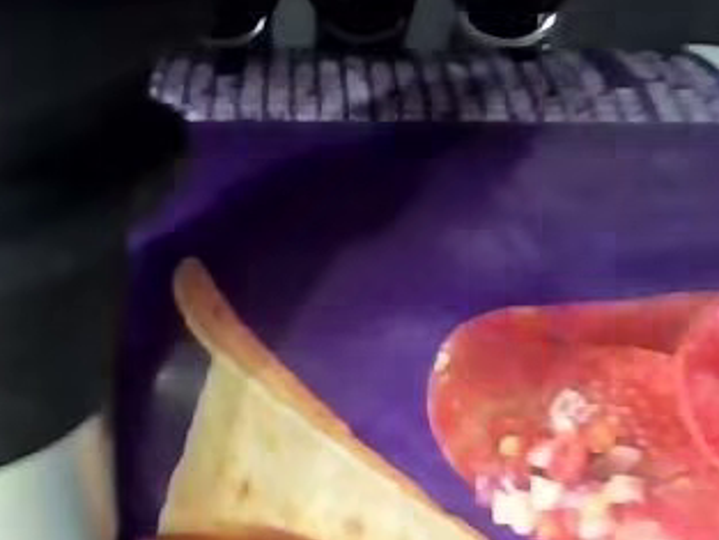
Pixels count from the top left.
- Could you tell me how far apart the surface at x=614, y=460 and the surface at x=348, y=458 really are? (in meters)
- About 0.031 meters.
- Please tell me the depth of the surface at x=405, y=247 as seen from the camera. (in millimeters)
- I'd estimate 81 millimeters.
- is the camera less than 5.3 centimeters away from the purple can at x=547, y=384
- No.
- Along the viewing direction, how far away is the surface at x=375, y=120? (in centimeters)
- 8.4 centimeters.
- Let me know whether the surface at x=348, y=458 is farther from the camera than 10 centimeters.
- No.
